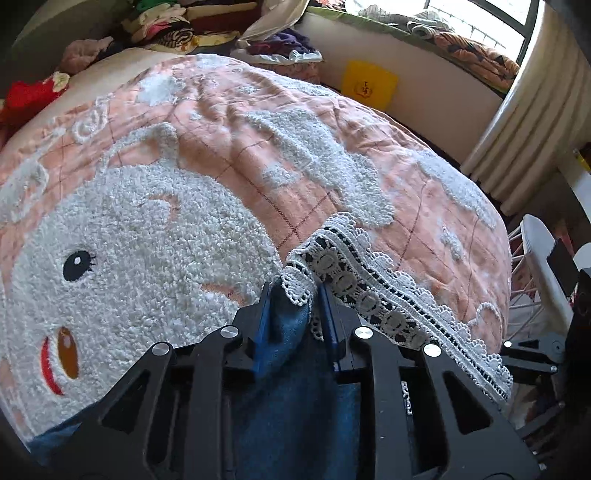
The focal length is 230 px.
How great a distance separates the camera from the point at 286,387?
0.09 metres

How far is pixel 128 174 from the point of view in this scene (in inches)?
6.29

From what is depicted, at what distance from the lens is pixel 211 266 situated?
12.3 centimetres

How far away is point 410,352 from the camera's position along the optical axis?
2.79 inches

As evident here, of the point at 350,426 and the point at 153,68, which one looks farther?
the point at 153,68

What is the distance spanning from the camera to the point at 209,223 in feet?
0.46

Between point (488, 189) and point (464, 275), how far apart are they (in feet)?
4.20

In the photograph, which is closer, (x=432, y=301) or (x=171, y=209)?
(x=432, y=301)

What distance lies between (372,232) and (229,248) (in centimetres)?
10.2

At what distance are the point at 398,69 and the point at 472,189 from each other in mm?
1273

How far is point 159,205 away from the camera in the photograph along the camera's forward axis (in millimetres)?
145

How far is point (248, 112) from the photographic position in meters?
0.22

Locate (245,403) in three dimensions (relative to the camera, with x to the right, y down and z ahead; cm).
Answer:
(-2.1, 7.2, 7.7)

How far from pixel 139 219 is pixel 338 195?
152 mm

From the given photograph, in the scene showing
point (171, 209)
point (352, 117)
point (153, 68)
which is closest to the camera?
point (171, 209)

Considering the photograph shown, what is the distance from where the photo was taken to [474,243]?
0.18m

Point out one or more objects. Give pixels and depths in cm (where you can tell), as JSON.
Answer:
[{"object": "pink blanket", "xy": [229, 147], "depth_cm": 18.0}, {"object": "white lace hem", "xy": [372, 292]}, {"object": "pants", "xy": [292, 398], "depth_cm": 8.2}]

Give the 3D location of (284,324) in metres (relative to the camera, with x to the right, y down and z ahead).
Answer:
(-0.005, 0.040, 0.098)
